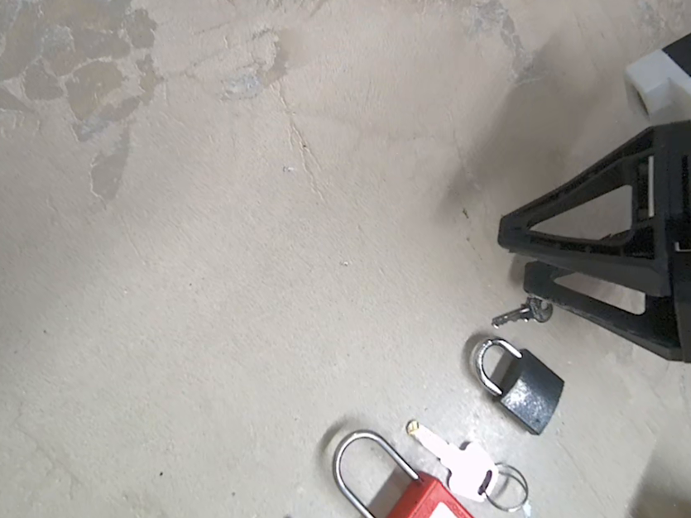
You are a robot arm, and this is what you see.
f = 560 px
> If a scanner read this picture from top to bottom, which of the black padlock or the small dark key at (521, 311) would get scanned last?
the black padlock
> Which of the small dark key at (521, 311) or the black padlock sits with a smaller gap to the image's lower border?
the black padlock
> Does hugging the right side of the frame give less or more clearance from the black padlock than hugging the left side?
less
